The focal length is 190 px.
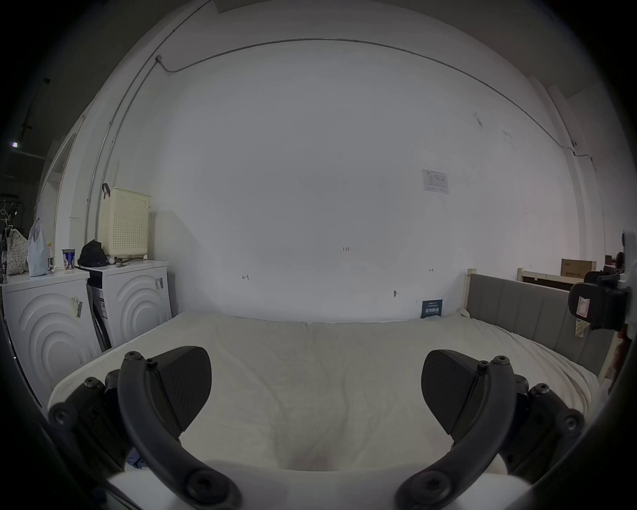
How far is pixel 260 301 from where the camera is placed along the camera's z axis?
1165mm

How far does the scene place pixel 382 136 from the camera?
3.655 ft

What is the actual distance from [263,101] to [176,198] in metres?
1.00

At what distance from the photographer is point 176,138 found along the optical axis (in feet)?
3.67

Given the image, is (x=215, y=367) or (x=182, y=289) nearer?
(x=215, y=367)

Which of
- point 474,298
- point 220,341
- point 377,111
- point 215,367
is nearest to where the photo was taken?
point 215,367

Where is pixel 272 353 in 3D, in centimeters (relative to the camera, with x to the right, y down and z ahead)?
(-19.2, 40.6, 70.7)

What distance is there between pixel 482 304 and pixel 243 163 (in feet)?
6.05

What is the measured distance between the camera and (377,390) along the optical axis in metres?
0.49

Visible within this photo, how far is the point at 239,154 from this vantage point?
1.13 meters

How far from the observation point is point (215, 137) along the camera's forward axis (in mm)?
1120

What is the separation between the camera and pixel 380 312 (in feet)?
3.80

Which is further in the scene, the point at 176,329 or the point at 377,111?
the point at 377,111

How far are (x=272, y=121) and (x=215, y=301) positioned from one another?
134.7 centimetres

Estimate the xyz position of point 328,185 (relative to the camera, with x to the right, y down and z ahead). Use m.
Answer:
(0.062, -0.447, 1.135)

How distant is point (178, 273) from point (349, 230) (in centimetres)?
128.6

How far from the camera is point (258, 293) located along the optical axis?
3.818ft

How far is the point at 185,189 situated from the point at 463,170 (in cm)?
217.6

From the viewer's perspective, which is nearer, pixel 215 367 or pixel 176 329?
pixel 215 367

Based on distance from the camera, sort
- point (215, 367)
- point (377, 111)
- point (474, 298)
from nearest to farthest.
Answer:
1. point (215, 367)
2. point (474, 298)
3. point (377, 111)

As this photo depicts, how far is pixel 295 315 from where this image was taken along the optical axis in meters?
1.16

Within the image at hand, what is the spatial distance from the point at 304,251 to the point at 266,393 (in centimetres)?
82.6

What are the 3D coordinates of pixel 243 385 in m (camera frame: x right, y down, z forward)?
(-0.243, 0.418, 0.485)
